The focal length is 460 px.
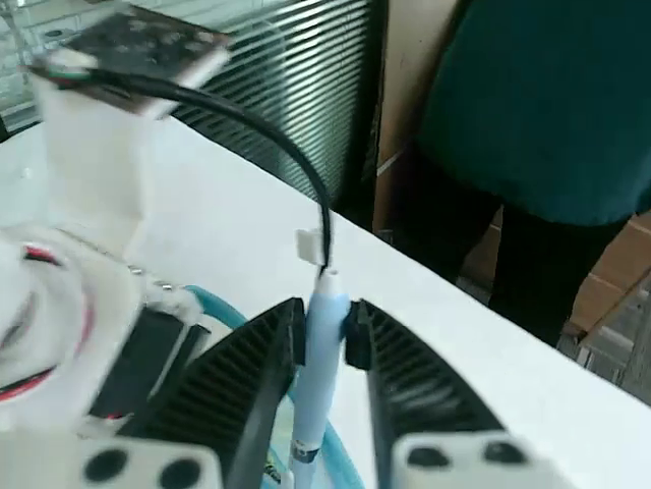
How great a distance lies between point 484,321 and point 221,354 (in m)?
0.400

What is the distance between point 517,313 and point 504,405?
0.545m

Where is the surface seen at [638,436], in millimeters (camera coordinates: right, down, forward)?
(274, 171, 395)

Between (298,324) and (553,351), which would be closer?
(298,324)

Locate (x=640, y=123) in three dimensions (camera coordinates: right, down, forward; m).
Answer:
(0.407, -0.144, 0.586)

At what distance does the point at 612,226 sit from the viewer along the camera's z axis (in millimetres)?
731

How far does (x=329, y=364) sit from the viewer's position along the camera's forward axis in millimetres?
138

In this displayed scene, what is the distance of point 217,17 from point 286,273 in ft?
1.617

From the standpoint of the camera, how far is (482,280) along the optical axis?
1.398 meters

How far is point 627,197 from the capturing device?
66.5 cm

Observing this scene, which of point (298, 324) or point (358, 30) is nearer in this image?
point (298, 324)

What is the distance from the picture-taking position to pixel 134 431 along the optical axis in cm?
8.3

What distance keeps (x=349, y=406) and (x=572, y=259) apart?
567 millimetres

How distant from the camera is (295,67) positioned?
36.74 inches

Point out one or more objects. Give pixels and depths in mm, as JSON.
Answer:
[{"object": "pale blue pen", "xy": [316, 386], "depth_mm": 141}]

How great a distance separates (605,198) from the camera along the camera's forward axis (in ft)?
2.200

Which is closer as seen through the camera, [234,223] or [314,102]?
[234,223]

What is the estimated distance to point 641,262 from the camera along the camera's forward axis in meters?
1.135
